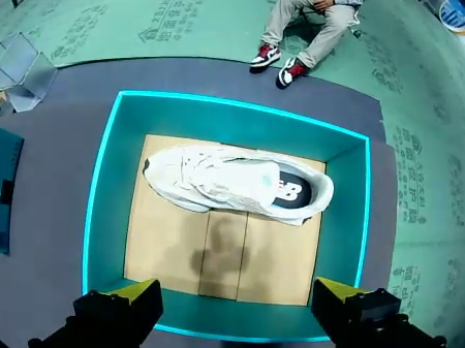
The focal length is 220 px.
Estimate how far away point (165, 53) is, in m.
1.223
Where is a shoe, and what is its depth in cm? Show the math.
Location: (238, 183)
Edges: (235, 210), (243, 147)
Size in pixels = sqrt((243 - 235)^2 + (210 - 147)^2) = 64 px
Real size ≈ 8.9 cm
Distance from the camera = focal length * real size / size in pixels = 220 * 8.9 / 64 = 30.6 cm
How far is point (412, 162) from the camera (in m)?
1.366
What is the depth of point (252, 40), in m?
1.295
